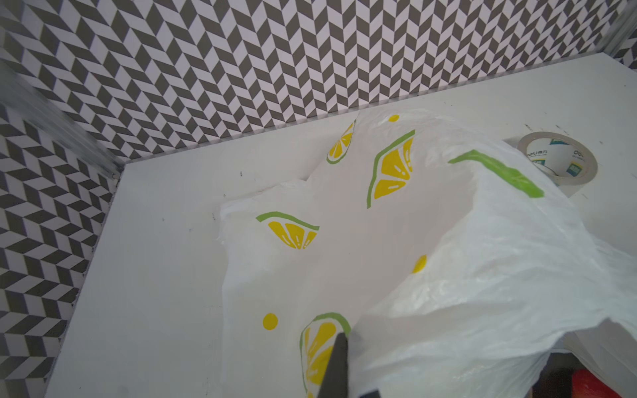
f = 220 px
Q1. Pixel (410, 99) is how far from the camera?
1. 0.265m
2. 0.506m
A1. 2.

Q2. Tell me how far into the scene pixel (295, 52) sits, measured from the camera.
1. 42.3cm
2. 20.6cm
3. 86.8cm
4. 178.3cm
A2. 1.

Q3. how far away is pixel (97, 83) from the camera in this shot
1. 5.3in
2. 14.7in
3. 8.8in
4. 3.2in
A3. 2.

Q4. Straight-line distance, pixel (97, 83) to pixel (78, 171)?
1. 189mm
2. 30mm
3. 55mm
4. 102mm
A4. 1.

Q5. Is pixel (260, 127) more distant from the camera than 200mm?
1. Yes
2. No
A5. 1.

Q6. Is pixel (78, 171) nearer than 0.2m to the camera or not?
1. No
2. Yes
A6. 1.

